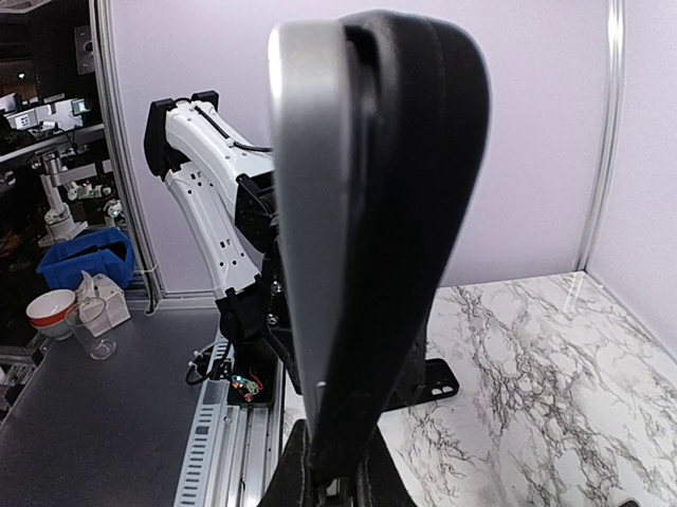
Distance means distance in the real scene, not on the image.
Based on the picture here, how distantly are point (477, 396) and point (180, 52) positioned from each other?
0.742m

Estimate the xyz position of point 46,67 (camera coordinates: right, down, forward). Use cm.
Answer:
(-60.6, -39.2, 54.4)

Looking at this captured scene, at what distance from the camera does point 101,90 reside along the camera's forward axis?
1.742ft

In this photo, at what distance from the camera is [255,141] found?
0.628 metres

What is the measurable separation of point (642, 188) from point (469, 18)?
502 millimetres

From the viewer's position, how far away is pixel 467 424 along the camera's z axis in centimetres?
43.4

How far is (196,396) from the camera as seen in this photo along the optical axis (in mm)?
502

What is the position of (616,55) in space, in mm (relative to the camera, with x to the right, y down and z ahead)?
(643, -438, 557)

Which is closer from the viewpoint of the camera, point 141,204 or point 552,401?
point 552,401

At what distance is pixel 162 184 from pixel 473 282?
0.700 metres

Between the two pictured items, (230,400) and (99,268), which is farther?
(99,268)

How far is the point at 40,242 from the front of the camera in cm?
100.7

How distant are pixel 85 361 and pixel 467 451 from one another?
654 mm

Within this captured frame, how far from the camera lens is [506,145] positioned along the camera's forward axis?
659mm

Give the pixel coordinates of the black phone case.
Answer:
[418,202]

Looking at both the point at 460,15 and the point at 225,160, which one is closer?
the point at 225,160

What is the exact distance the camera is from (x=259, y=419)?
465mm

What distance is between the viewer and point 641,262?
58.0cm
